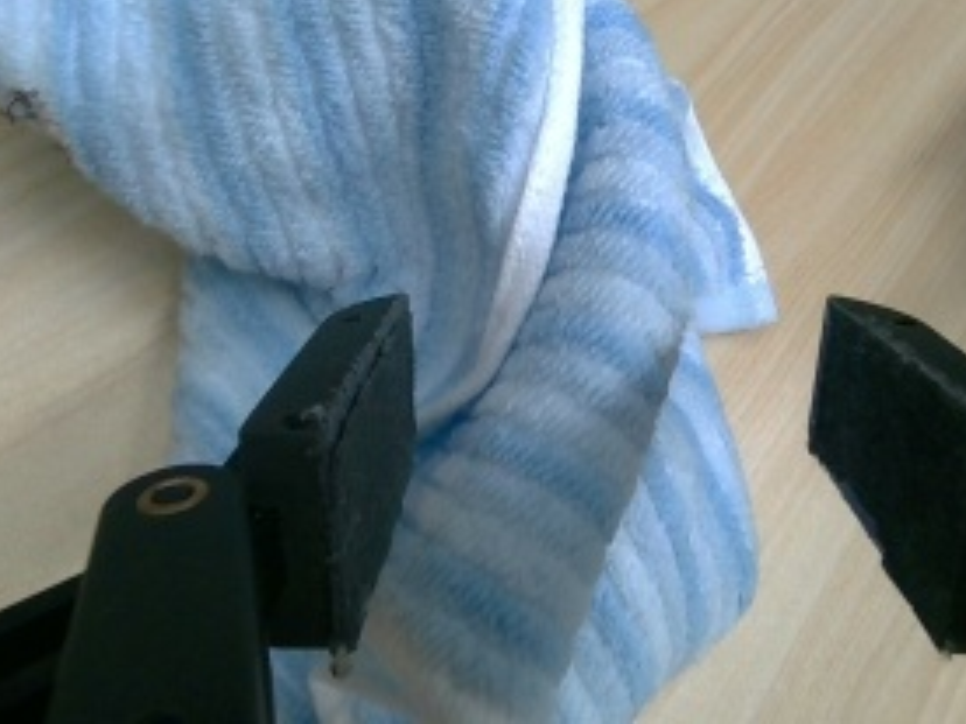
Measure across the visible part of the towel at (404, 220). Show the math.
Physical size ≈ 10.6 cm
Endpoints: (182, 353), (659, 68)
Size in the image = sqrt((659 - 182)^2 + (353 - 68)^2) = 556 px
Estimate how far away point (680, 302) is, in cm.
11.2
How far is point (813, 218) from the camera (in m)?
0.238
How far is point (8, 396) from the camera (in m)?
0.143
